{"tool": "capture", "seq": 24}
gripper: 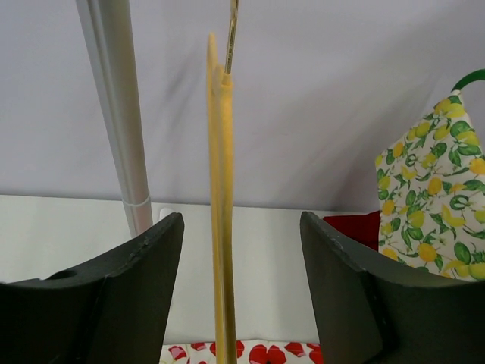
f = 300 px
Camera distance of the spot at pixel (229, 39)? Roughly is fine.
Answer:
14 inches
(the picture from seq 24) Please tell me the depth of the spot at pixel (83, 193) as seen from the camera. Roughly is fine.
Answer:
23 inches
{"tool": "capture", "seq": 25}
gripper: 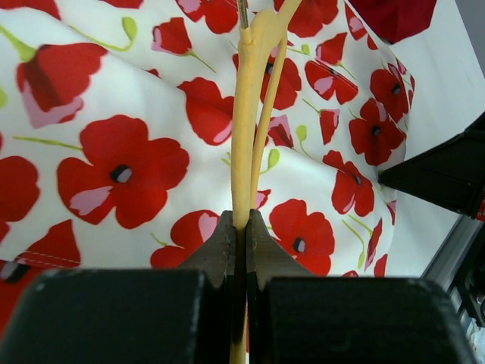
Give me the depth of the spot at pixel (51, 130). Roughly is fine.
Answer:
5 inches
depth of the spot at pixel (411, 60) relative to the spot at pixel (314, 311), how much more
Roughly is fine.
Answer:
14 inches
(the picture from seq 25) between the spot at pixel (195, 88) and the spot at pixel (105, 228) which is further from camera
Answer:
the spot at pixel (195, 88)
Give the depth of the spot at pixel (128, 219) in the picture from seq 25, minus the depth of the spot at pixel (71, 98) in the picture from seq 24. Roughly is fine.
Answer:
-10 inches
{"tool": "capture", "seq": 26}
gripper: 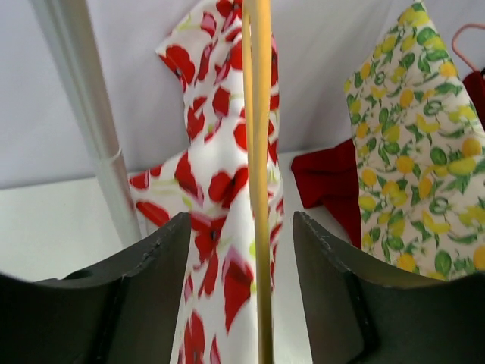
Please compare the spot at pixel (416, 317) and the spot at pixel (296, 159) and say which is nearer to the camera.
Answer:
the spot at pixel (416, 317)
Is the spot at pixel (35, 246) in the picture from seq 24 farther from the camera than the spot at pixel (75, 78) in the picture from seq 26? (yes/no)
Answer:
yes
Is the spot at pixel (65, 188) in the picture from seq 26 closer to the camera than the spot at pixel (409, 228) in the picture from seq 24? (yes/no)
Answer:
no
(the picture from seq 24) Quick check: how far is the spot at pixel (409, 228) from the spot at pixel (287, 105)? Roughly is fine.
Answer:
9 inches
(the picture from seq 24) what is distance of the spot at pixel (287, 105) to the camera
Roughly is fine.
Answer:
17 inches
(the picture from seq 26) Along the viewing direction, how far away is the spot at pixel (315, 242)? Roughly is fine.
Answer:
4 inches
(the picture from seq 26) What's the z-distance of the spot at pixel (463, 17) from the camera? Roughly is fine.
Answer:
18 inches
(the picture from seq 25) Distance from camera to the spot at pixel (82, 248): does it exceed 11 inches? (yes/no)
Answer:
no
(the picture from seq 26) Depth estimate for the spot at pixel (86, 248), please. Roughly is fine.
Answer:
20 inches
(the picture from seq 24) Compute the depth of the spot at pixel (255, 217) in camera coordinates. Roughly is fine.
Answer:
26 inches
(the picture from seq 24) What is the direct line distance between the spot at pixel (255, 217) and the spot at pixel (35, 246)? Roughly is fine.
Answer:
17 inches
